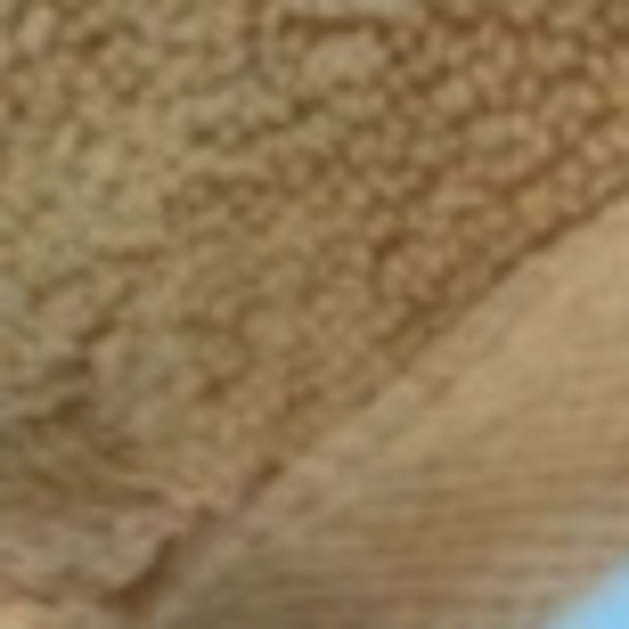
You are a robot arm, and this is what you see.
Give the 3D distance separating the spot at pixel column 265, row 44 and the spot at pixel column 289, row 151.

~0.6 centimeters.

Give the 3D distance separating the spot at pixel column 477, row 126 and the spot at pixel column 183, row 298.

~1.8 centimeters.

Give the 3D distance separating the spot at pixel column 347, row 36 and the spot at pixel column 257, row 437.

~2.2 centimeters.

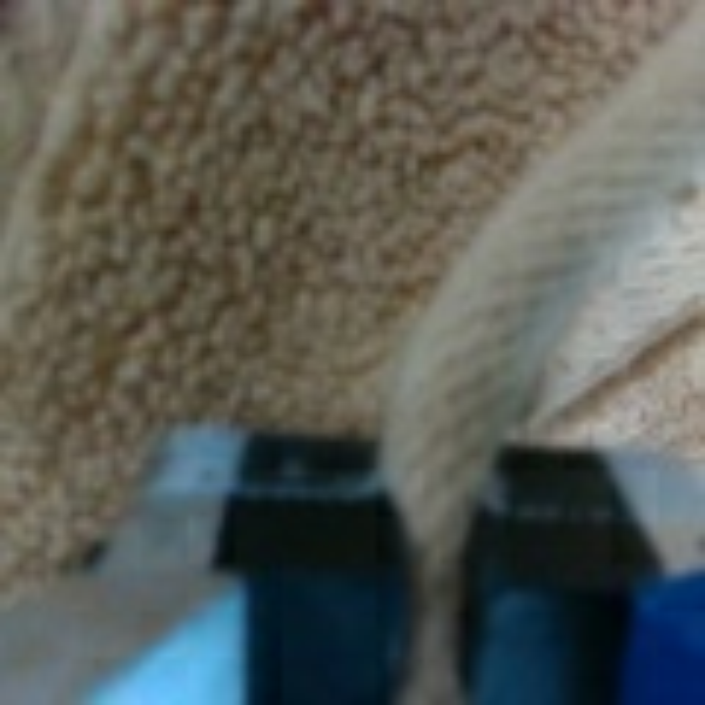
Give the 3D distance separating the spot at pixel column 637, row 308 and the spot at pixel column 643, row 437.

~1.8 centimeters.

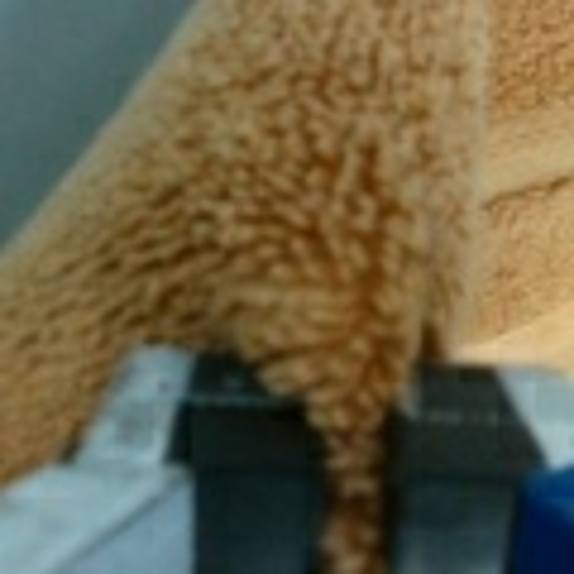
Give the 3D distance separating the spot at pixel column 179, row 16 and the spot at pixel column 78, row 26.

~2.0 centimeters.

